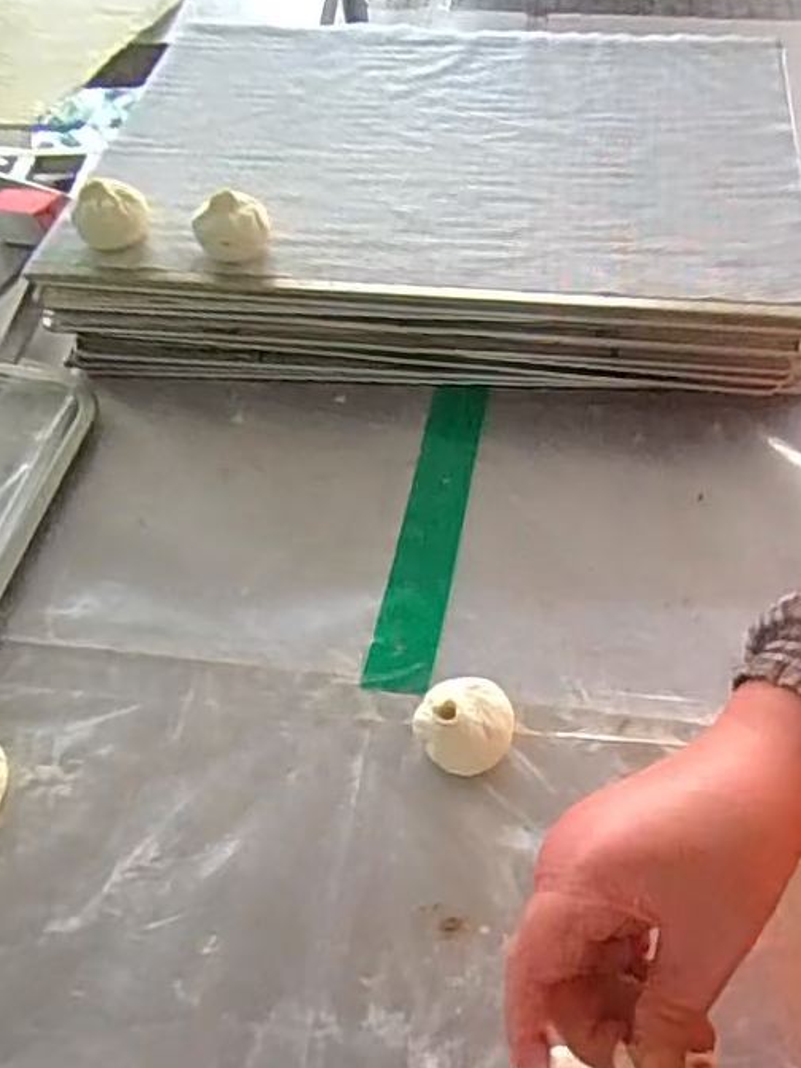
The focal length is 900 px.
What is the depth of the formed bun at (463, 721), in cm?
52.3
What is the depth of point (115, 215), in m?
0.67
